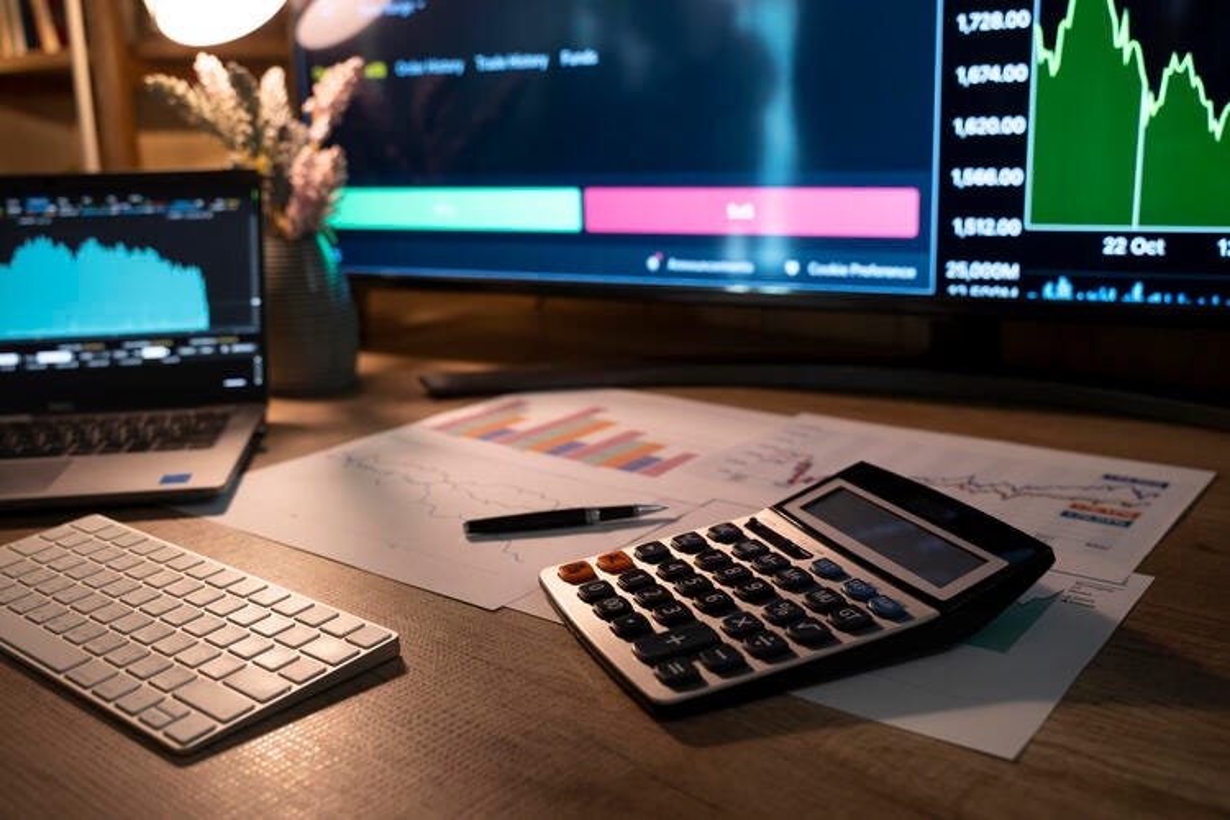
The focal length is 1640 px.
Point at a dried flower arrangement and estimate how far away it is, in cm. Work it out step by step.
Pixel: (271, 133)
Edges: (192, 66), (338, 191)
Size in the image = sqrt((338 - 192)^2 + (191 - 66)^2) = 192 px
Real size: about 13.0 cm
Distance = focal length * real size / size in the image = 1640 * 13.0 / 192 = 111.0 cm
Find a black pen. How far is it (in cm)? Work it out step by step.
Pixel: (558, 519)
Edges: (464, 527), (665, 507)
Size in the image = sqrt((665 - 464)^2 + (527 - 507)^2) = 202 px
Real size: about 10.2 cm
Distance = focal length * real size / size in the image = 1640 * 10.2 / 202 = 82.8 cm
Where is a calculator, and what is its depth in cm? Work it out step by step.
Pixel: (796, 591)
Edges: (574, 630), (1047, 546)
Size in the image = sqrt((1047 - 574)^2 + (630 - 546)^2) = 480 px
Real size: about 20.8 cm
Distance = focal length * real size / size in the image = 1640 * 20.8 / 480 = 71.1 cm
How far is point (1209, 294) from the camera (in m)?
0.952
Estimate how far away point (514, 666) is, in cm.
70.6
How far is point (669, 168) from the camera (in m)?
1.102
